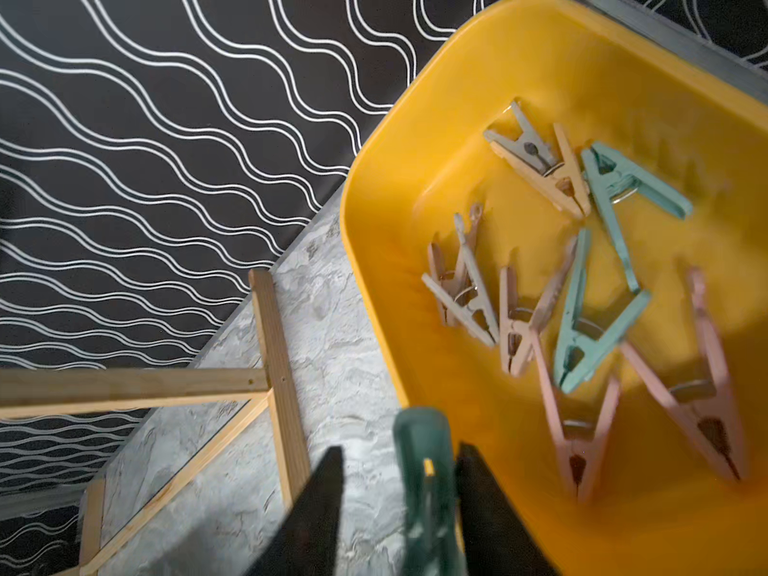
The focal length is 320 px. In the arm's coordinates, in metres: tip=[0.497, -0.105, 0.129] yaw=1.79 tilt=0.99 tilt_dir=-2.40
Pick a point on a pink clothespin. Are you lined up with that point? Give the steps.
Pink clothespin: pixel (706, 418)
Where the gripper would land if lowered straight down: (406, 467)
Offset right in the image ~ 0.077 m
Offset up in the image ~ 0.013 m
Image right, in the arm's axes = (cos(yaw), sin(yaw)) = (cos(1.79), sin(1.79)) = (-0.217, 0.976)
Image up, in the arm's axes = (-sin(yaw), cos(yaw)) = (-0.976, -0.217)
Move = offset right * image right + offset up * image up = 0.077 * (-0.217, 0.976) + 0.013 * (-0.976, -0.217) = (-0.029, 0.072) m
Goal = tip + move = (0.497, -0.105) + (-0.029, 0.072) = (0.468, -0.033) m
Distance to move = sqrt((-0.029)**2 + 0.072**2) = 0.078 m
Lined up (within 0.02 m)? 0.078 >= 0.02, so no
